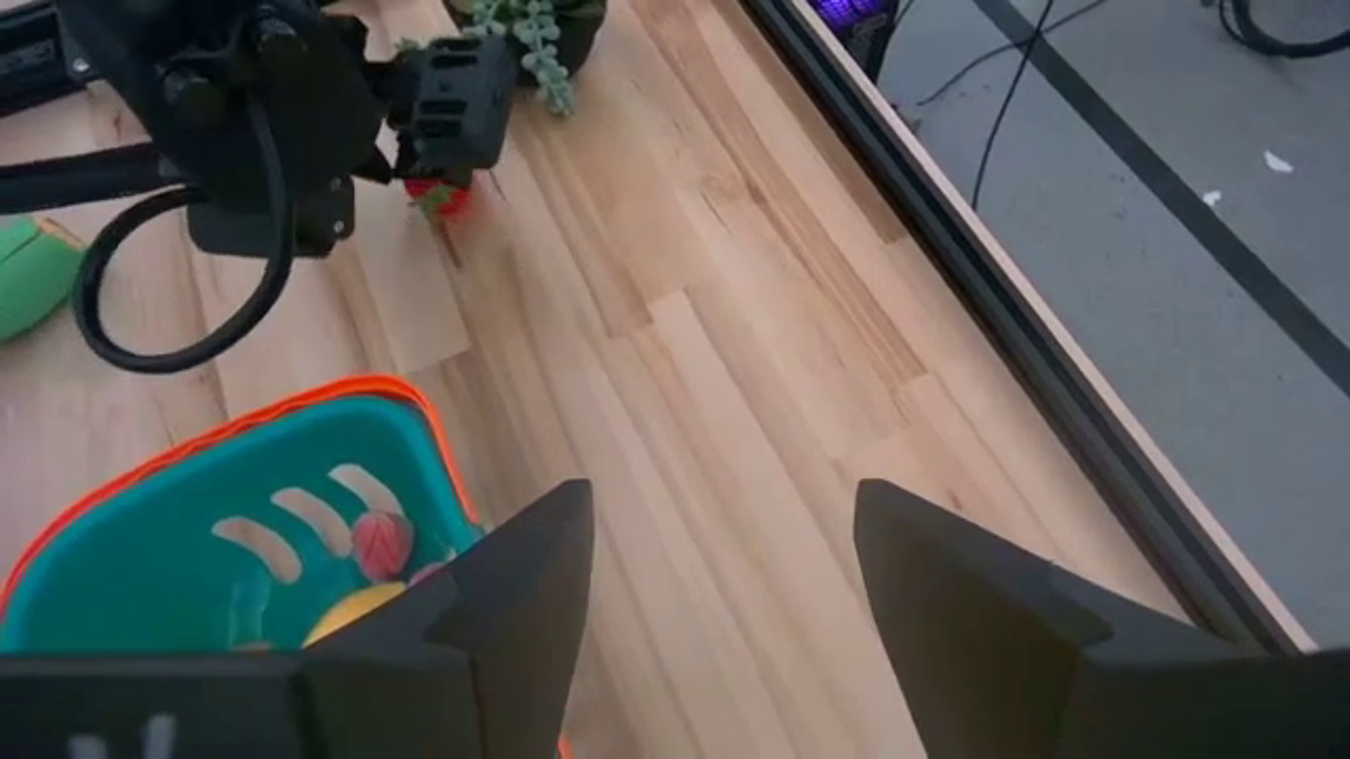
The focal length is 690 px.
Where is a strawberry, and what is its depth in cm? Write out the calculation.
Location: (437, 199)
Edge pixels: (405, 189), (461, 208)
Apparent size = sqrt((461 - 405)**2 + (208 - 189)**2) = 59 px
Real size ~ 3.3 cm
Depth = focal length * real size / apparent size = 690 * 3.3 / 59 = 38.6 cm
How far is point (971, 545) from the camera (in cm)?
8.0
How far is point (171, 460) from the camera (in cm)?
26.9
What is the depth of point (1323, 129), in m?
1.413
